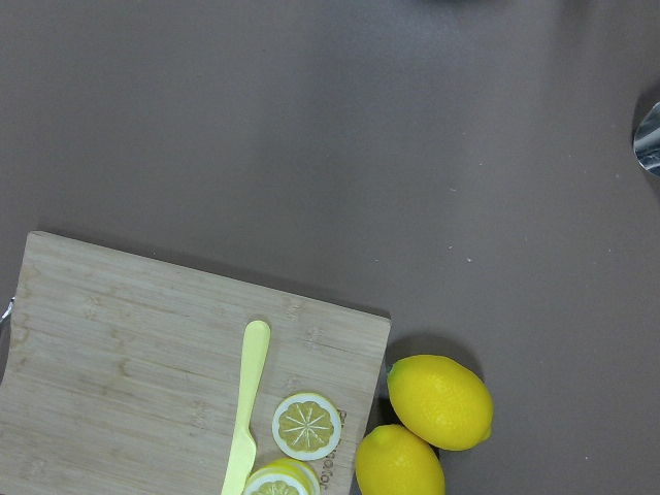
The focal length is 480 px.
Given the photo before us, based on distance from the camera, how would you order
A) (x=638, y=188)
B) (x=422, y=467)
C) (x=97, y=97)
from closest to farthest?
(x=422, y=467)
(x=638, y=188)
(x=97, y=97)

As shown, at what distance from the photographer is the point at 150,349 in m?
0.42

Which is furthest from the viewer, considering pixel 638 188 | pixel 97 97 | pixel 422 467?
pixel 97 97

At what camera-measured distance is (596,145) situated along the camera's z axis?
0.41 metres

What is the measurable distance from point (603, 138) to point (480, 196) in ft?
0.38

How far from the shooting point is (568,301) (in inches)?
16.22

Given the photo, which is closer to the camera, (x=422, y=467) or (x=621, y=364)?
(x=422, y=467)

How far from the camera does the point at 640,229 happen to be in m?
0.41

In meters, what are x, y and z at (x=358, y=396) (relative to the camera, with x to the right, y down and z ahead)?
(0.023, 0.129, 0.408)

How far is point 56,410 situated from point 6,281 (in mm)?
129

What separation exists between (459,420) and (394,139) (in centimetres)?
23.6

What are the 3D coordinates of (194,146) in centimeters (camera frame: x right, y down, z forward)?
(-12.3, -8.9, 42.9)

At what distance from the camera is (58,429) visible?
42.5cm

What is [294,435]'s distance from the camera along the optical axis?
16.06 inches

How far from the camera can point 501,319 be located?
0.42 metres

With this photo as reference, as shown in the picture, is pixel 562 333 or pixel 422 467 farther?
pixel 562 333

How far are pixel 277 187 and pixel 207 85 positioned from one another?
4.39 inches

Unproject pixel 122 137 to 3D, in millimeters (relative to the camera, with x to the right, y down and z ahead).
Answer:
(-190, -99, 433)

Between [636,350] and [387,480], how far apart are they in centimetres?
24.2

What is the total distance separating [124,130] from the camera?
43.3 centimetres

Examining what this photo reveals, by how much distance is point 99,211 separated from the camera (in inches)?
17.16

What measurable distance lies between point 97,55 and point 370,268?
31.5 cm

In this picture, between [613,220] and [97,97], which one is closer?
[613,220]
